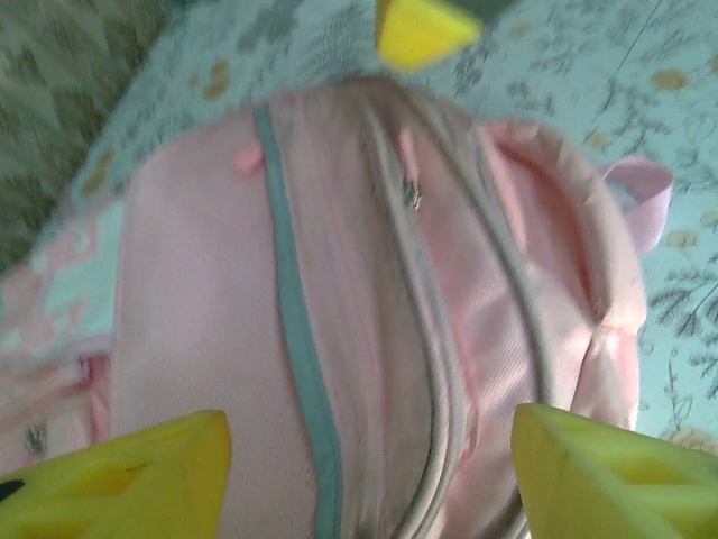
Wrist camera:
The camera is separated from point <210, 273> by 19.3 cm.
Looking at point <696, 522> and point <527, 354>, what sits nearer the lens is point <696, 522>.
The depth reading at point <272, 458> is 14.8 cm.
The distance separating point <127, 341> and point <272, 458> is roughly 9.1 cm.
